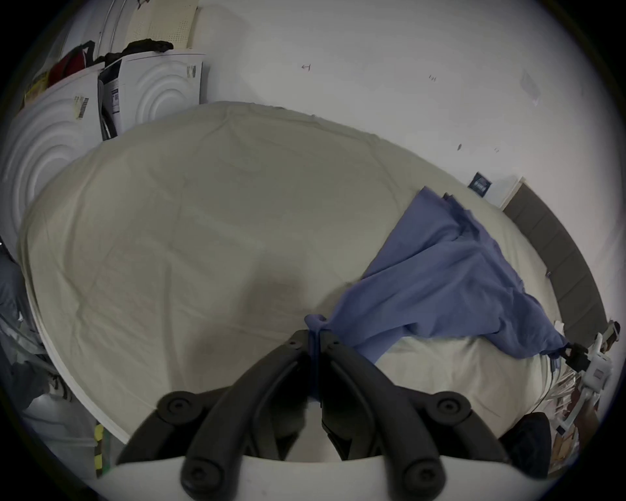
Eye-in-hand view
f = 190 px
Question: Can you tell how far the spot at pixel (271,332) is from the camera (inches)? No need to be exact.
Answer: The depth of the spot at pixel (271,332) is 5in.

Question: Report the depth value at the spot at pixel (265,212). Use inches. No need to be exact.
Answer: In this image, the depth of the spot at pixel (265,212) is roughly 8in.

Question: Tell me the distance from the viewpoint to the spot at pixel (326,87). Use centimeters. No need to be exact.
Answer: The spot at pixel (326,87) lies at roughly 74cm from the camera.

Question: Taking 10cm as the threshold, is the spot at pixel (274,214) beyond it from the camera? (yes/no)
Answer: yes

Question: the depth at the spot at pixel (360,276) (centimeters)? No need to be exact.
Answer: Along the camera's viewing axis, the spot at pixel (360,276) is 19cm out.

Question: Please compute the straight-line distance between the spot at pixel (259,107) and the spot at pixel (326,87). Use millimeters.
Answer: The spot at pixel (259,107) and the spot at pixel (326,87) are 373mm apart.

